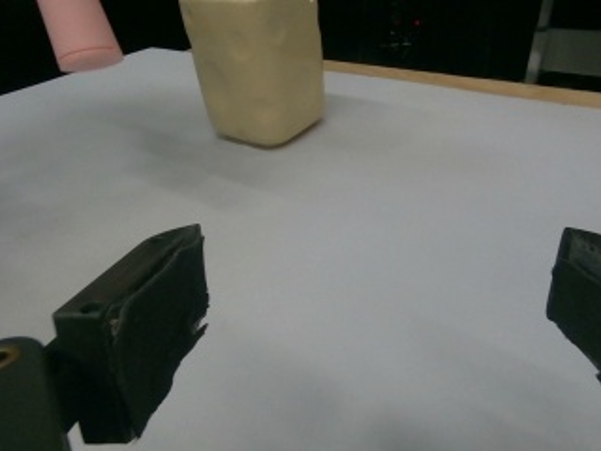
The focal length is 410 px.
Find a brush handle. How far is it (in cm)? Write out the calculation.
Position in the image: (79, 38)
Opposite edges: (51, 40), (108, 21)
Apparent size = sqrt((108 - 51)**2 + (40 - 21)**2) = 60 px
True size ~ 3.1 cm
Depth = focal length * true size / apparent size = 410 * 3.1 / 60 = 21.2 cm
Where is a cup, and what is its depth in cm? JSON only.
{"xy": [258, 66], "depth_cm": 28.9}
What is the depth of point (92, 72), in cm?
55.9
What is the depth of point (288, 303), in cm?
20.2
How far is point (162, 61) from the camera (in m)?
0.581
